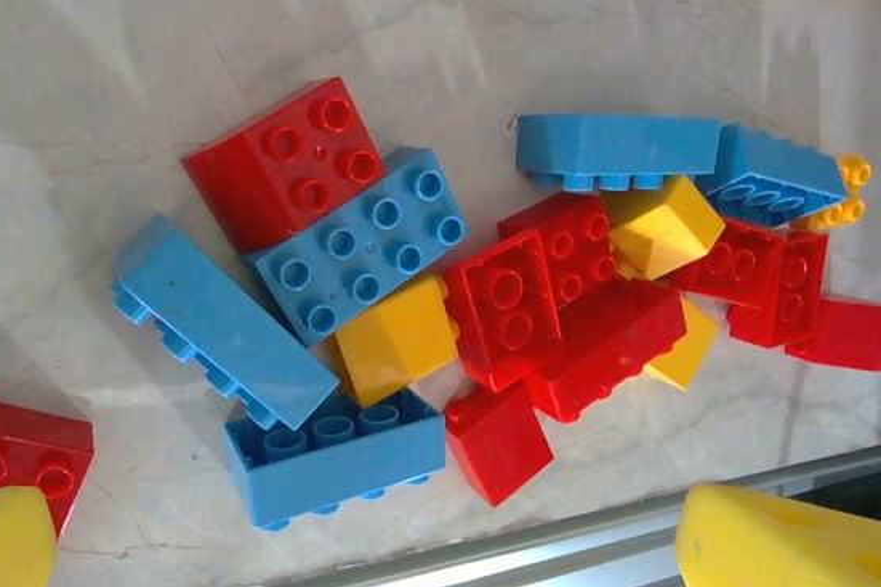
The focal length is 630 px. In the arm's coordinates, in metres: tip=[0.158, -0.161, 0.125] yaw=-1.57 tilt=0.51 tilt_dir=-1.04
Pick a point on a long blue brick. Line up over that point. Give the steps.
Long blue brick: pixel (388, 233)
Spot straight below the gripper: (228, 363)
Error right in the image: about 0.052 m
Error up in the image: about 0.029 m
Image right, in the arm's axes = (cos(yaw), sin(yaw)) = (cos(-1.57), sin(-1.57)) = (0.001, -1.000)
Image up, in the arm's axes = (-sin(yaw), cos(yaw)) = (1.000, 0.001)
Move = error right * image right + error up * image up = 0.052 * (0.001, -1.000) + 0.029 * (1.000, 0.001) = (0.029, -0.052) m
New position = tip + move = (0.158, -0.161) + (0.029, -0.052) = (0.187, -0.213) m
Distance to move = sqrt(0.029^2 + (-0.052)^2) = 0.060 m
Already lined up (within 0.02 m)? 0.060 >= 0.02, so no
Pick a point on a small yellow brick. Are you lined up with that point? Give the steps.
Small yellow brick: pixel (665, 228)
Spot straight below the gripper: (228, 363)
Error right in the image: about 0.159 m
Error up in the image: about 0.025 m
Image right, in the arm's axes = (cos(yaw), sin(yaw)) = (cos(-1.57), sin(-1.57)) = (0.001, -1.000)
Image up, in the arm's axes = (-sin(yaw), cos(yaw)) = (1.000, 0.001)
Move = error right * image right + error up * image up = 0.159 * (0.001, -1.000) + 0.025 * (1.000, 0.001) = (0.025, -0.159) m
New position = tip + move = (0.158, -0.161) + (0.025, -0.159) = (0.183, -0.320) m
Distance to move = sqrt(0.025^2 + (-0.159)^2) = 0.161 m
Lined up (within 0.02 m)? 0.161 >= 0.02, so no
